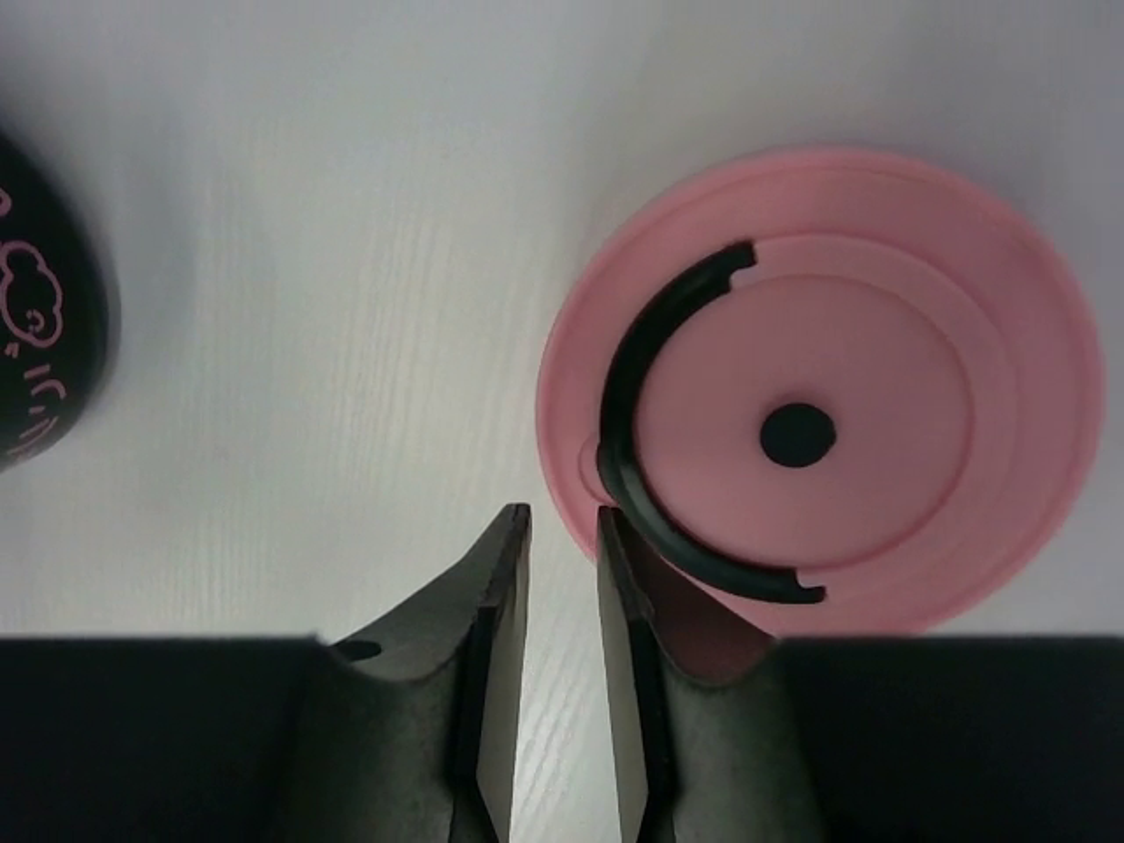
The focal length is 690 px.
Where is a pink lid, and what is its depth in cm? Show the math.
Location: (907, 334)
Endpoints: (579, 282), (1076, 496)
Apparent size = sqrt((1076 - 579)**2 + (496 - 282)**2) = 541 px
Actual size ~ 12.1 cm
Depth = focal length * actual size / apparent size = 690 * 12.1 / 541 = 15.4 cm
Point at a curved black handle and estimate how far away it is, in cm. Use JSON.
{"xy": [705, 281], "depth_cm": 15.4}
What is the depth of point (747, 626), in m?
0.082
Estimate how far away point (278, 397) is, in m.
0.203
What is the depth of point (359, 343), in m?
0.191
